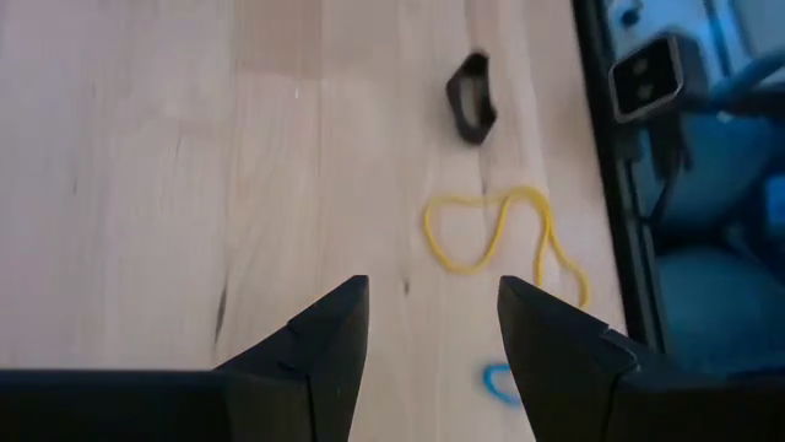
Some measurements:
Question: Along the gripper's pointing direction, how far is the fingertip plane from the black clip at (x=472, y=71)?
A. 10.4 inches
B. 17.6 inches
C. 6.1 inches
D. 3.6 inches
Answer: C

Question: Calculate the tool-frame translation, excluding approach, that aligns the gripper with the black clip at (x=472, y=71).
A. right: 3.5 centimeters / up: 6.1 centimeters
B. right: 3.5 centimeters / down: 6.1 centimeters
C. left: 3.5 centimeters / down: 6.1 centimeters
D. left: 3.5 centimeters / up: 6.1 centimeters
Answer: A

